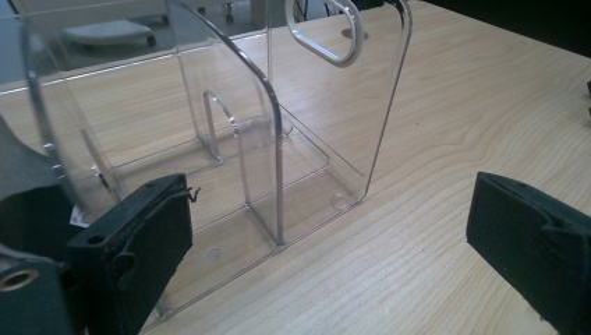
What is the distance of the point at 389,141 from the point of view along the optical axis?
0.971 ft

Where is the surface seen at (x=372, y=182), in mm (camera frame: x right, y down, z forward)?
(65, 12, 258)

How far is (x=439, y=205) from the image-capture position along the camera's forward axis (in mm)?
240

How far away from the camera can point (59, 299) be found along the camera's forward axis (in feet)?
0.164

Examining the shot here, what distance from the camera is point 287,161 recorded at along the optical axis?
0.895 ft

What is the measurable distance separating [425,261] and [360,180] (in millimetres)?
81

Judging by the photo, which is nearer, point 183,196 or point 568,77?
point 183,196

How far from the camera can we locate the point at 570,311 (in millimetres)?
61

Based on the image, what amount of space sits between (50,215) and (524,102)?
1.583 feet

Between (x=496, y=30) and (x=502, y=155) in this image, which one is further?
(x=496, y=30)

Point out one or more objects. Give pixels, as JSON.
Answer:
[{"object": "clear rack", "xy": [279, 140]}]

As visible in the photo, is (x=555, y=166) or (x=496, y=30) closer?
(x=555, y=166)

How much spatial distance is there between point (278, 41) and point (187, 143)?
0.124 m

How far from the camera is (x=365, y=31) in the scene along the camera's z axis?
17.5 centimetres

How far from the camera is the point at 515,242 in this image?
7.5cm

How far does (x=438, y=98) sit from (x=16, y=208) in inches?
16.19

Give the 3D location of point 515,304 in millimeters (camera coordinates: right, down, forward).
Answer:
(136, 85, 186)

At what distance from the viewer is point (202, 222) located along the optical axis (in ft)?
0.733
